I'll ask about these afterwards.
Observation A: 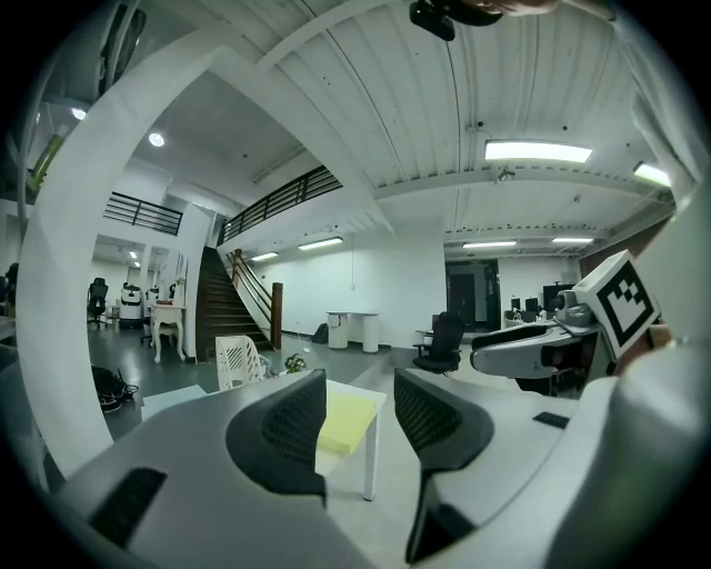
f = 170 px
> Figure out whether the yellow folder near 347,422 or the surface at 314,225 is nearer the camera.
Pretty sure it's the yellow folder near 347,422.
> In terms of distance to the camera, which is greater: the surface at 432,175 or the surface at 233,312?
Looks like the surface at 233,312.
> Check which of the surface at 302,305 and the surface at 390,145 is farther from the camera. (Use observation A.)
The surface at 302,305 is the more distant one.
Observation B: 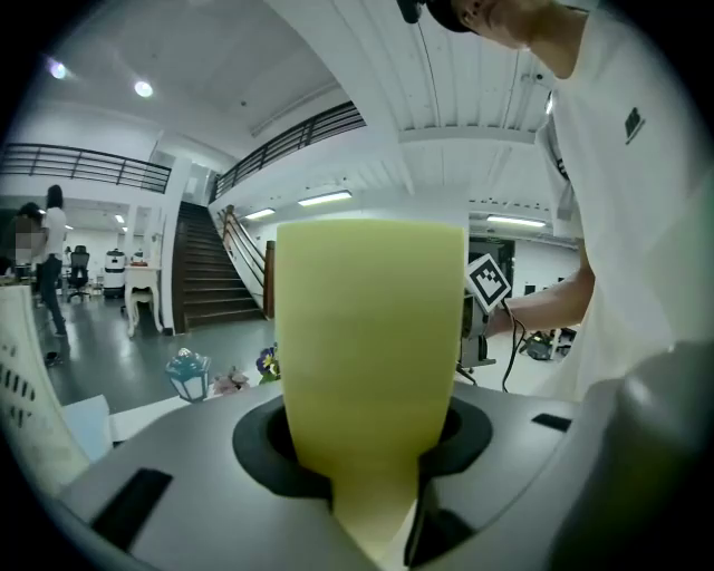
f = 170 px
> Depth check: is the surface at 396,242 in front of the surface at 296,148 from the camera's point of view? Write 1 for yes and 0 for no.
1
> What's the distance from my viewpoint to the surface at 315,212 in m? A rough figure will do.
3.6 meters.
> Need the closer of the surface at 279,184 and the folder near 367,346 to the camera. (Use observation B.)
Looks like the folder near 367,346.
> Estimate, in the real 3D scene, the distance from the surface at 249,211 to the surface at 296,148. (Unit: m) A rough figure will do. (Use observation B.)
That's roughly 2.5 meters.
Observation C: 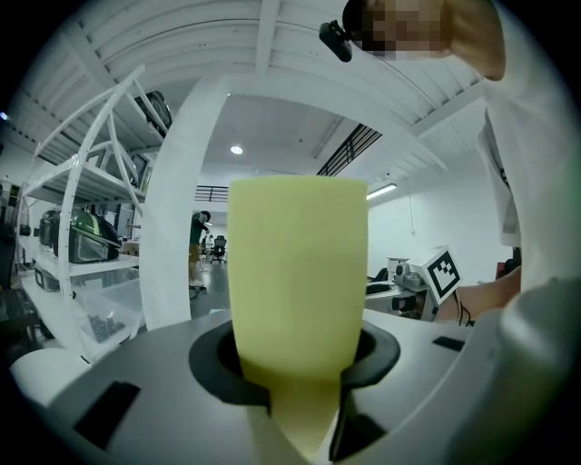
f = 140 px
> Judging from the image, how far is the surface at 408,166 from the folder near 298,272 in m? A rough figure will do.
About 3.4 meters.
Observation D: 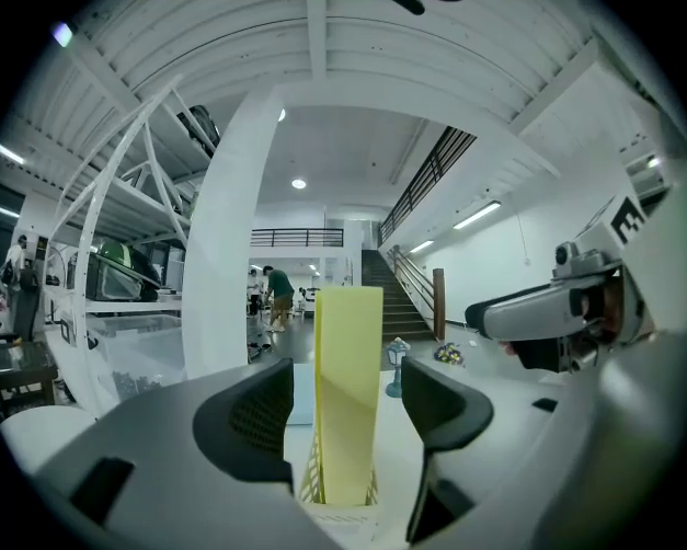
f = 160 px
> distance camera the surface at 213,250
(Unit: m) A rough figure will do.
0.6 meters.
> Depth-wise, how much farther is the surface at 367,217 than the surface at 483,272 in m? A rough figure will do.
That's about 4.4 meters.
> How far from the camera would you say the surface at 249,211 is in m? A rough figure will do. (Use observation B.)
Depth: 4.0 meters.
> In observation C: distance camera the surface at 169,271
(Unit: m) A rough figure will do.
The camera is 0.6 meters from the surface at 169,271.
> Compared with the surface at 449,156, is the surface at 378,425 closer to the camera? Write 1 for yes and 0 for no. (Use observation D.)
1
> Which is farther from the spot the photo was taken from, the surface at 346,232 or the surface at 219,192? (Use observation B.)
The surface at 219,192 is the farther one.
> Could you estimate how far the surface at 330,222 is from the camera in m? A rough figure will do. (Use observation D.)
The surface at 330,222 sits about 7.0 meters away.
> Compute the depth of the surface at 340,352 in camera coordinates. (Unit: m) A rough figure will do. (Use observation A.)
The camera is 3.0 meters from the surface at 340,352.
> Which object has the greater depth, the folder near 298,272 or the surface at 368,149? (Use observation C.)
That's the surface at 368,149.
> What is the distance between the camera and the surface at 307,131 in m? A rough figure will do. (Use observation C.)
Somewhere near 5.0 meters.
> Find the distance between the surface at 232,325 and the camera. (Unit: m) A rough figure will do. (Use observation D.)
Maybe 0.7 meters.
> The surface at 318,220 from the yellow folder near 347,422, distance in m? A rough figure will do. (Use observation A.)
About 3.0 meters apart.
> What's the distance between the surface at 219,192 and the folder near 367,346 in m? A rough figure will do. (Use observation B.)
About 6.5 meters, straight-line.
